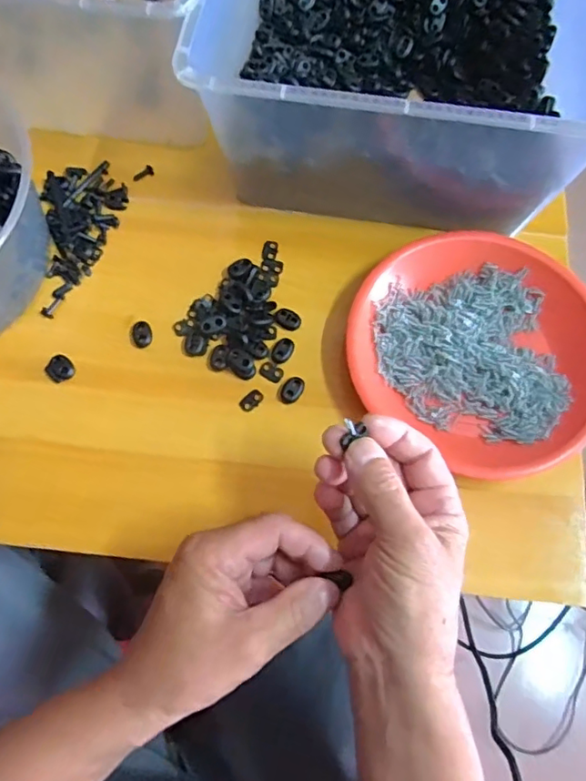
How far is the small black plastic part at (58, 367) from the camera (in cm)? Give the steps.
Edges: (51, 357), (68, 380)
Actual span ≈ 2.2 cm
Span in the image = √((68 − 51)² + (380 − 357)²) = 29 px
Focal length ≈ 560 px
Depth = focal length × actual span / span in the image = 560 × 2.2 / 29 = 42.5 cm
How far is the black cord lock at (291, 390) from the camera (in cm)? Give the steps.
Edges: (291, 377), (291, 404)
Actual span ≈ 2.1 cm
Span in the image = 404 − 377 = 27 px
Depth = focal length × actual span / span in the image = 560 × 2.1 / 27 = 43.6 cm
